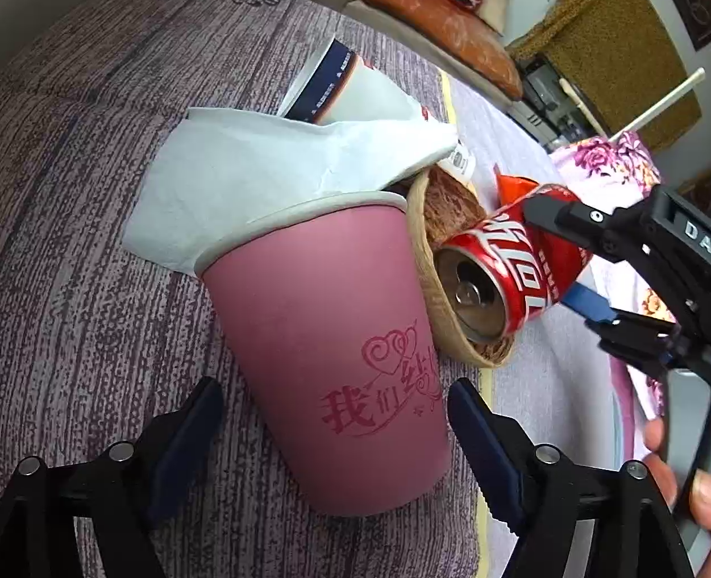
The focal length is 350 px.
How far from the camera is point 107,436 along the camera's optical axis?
0.301 ft

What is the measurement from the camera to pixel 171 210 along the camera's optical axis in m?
0.13

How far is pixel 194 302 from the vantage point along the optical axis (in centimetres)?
12.6

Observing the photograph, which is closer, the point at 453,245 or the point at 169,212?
the point at 169,212

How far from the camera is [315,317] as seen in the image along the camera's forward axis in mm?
88

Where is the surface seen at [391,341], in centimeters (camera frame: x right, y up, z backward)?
(1.0, -1.4, -9.5)

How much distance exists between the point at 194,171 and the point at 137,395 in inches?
3.72

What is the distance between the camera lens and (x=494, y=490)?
0.07 metres

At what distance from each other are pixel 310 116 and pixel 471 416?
5.81 inches

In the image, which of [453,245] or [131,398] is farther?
[453,245]

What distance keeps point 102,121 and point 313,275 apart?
0.14 meters

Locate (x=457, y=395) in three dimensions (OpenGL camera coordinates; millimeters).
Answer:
(33, -34, -107)

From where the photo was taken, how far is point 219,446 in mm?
112

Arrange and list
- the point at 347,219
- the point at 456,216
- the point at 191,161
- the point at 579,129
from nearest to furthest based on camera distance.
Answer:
the point at 347,219 < the point at 191,161 < the point at 456,216 < the point at 579,129

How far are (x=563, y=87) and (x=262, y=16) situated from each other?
4.870 ft

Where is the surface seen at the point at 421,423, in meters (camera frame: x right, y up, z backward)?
(0.021, -0.042, -0.102)

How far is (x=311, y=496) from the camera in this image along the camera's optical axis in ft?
0.35

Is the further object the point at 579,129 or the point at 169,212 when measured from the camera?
the point at 579,129

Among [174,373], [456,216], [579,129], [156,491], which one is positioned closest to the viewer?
[156,491]

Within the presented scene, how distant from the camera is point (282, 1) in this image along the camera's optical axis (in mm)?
238

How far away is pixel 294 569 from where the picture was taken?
10.6cm

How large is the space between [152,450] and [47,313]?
0.07m

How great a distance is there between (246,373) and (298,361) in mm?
22
